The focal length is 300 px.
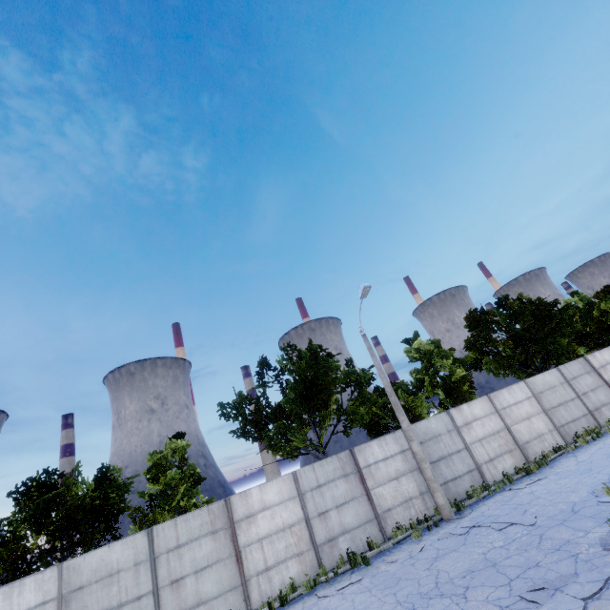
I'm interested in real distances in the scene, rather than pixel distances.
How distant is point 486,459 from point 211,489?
255 feet

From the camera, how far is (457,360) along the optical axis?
19094 millimetres

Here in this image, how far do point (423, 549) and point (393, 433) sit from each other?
4970mm

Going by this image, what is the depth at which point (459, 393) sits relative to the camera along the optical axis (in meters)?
17.6

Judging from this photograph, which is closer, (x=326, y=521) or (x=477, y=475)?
(x=326, y=521)

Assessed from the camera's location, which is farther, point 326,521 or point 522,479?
point 522,479

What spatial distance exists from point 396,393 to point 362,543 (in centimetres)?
1041

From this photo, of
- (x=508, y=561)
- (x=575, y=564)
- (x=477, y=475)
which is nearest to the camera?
(x=575, y=564)

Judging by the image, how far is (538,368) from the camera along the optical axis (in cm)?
2338

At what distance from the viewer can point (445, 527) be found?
11.8 meters

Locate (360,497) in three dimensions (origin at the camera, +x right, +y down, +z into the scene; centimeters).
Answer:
(246, 846, 1344)

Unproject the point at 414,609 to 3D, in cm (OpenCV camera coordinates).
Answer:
(266, 741, 743)

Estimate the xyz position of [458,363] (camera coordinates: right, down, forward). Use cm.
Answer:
(967, 368, 1916)

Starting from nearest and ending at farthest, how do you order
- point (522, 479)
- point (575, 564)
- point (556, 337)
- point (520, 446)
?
point (575, 564)
point (522, 479)
point (520, 446)
point (556, 337)

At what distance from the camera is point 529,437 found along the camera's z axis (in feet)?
53.3

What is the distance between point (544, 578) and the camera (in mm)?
6715

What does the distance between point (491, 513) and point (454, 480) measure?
3.08 m

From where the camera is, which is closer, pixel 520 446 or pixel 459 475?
pixel 459 475

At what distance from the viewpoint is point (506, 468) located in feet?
49.9

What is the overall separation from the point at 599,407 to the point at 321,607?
63.3 feet

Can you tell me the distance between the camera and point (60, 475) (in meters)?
15.8

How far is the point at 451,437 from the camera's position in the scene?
15.5 meters

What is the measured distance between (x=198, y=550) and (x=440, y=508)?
9691 mm
